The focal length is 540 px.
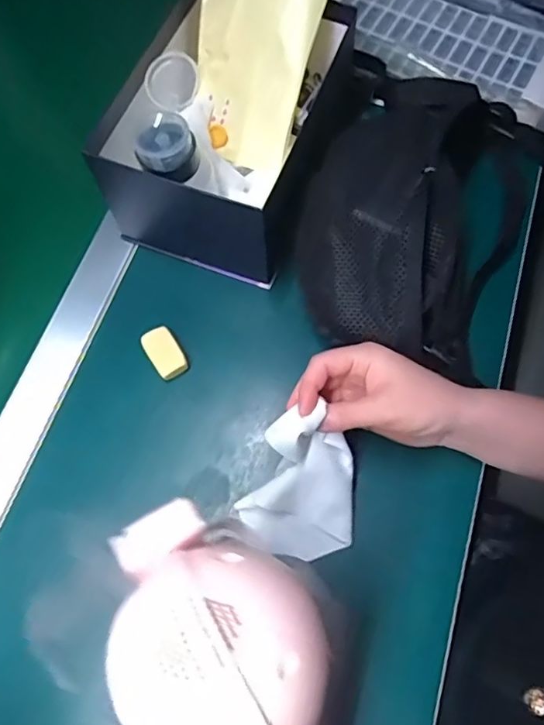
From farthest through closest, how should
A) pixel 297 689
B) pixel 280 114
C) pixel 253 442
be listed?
pixel 280 114, pixel 253 442, pixel 297 689

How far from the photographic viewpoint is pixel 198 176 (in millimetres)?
445

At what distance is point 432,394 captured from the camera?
0.363 m

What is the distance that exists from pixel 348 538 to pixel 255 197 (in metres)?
0.297

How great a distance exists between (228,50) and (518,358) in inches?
53.40

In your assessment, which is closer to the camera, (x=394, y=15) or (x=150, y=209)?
(x=150, y=209)

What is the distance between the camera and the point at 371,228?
42.4 cm

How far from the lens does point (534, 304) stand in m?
1.405

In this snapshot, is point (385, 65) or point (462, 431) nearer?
point (462, 431)

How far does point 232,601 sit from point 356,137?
1.381 ft

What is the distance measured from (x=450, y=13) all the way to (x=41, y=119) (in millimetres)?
746

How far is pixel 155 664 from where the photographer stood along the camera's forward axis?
0.596 feet

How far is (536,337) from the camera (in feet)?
4.893

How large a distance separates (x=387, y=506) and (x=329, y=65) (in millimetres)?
384

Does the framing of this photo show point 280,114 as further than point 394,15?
No

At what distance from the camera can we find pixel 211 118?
1.650 feet

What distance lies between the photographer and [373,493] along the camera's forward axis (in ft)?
1.301

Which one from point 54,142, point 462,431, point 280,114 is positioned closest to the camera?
point 462,431

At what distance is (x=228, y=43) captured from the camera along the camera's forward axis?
1.559ft

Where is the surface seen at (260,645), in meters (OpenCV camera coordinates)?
(-0.004, 0.097, 0.184)

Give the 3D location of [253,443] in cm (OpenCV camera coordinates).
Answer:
(-1.4, 6.6, 43.5)

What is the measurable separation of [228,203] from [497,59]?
0.354 metres

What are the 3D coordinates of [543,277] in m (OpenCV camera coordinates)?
(0.687, -0.212, 1.323)
